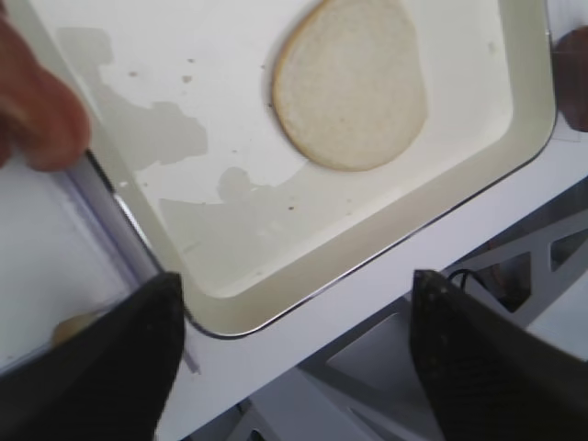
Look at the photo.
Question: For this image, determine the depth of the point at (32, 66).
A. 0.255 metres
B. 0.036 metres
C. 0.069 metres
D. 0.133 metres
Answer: D. 0.133 metres

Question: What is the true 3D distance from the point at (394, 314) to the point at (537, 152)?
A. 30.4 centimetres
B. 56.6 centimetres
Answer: A. 30.4 centimetres

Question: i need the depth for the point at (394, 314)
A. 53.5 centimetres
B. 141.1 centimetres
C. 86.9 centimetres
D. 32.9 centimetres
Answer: A. 53.5 centimetres

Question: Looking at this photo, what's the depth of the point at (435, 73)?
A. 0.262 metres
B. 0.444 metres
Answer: A. 0.262 metres

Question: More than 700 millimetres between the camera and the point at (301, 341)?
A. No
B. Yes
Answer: A. No

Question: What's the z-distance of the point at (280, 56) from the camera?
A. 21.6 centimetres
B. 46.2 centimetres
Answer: A. 21.6 centimetres

